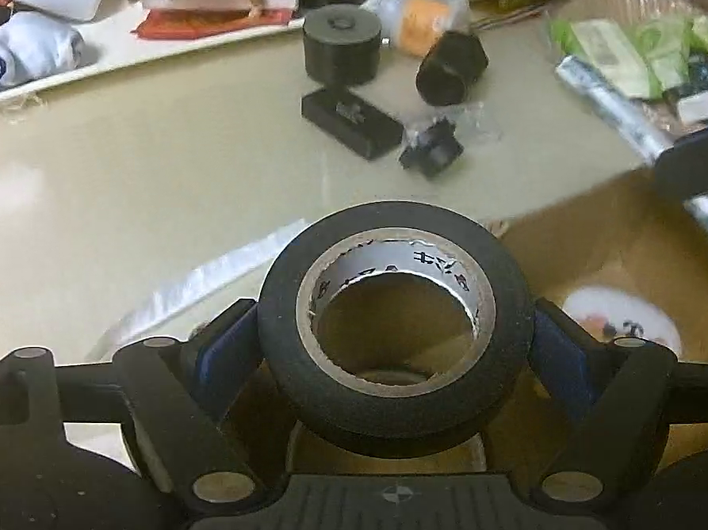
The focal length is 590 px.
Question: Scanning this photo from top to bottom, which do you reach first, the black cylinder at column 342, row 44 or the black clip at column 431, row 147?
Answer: The black cylinder.

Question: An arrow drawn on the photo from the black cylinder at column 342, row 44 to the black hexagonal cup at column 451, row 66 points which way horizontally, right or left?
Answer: Right.

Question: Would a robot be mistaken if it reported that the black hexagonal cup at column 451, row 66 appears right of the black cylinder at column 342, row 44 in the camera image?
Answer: No.

